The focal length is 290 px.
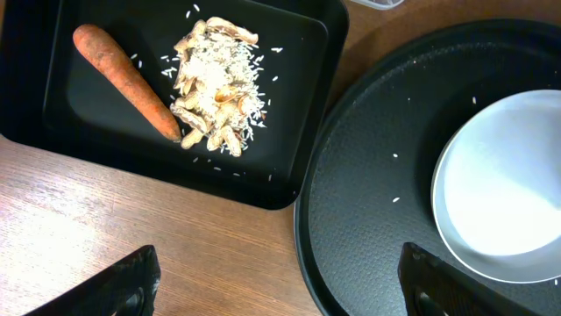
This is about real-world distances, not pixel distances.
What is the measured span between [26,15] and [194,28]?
0.135 metres

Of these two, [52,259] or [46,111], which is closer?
[46,111]

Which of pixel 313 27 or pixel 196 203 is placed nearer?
pixel 313 27

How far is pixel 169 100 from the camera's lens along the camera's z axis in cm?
27.1

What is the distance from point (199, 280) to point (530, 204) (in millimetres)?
353

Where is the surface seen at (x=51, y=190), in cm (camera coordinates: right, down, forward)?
(-23.5, 3.3, 28.6)

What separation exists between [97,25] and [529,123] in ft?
1.393

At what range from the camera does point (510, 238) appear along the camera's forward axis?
0.294 m

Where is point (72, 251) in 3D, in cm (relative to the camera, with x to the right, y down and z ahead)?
(-22.0, 9.7, 29.5)

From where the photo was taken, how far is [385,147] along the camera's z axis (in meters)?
0.279

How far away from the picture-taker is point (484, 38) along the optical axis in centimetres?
26.1

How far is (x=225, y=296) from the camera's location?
0.303 m

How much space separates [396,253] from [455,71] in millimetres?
189

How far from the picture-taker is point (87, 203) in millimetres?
289

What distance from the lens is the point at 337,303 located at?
303mm

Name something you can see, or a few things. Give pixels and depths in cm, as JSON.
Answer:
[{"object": "carrot", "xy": [123, 81], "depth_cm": 24.4}, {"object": "shallow tray", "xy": [306, 132], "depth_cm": 27.0}]

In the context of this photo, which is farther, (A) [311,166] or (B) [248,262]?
(B) [248,262]

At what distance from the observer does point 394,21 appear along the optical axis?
0.879 feet
